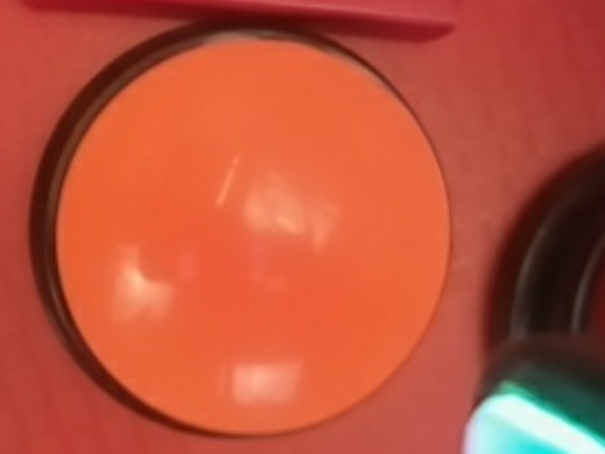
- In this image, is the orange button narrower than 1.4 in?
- no
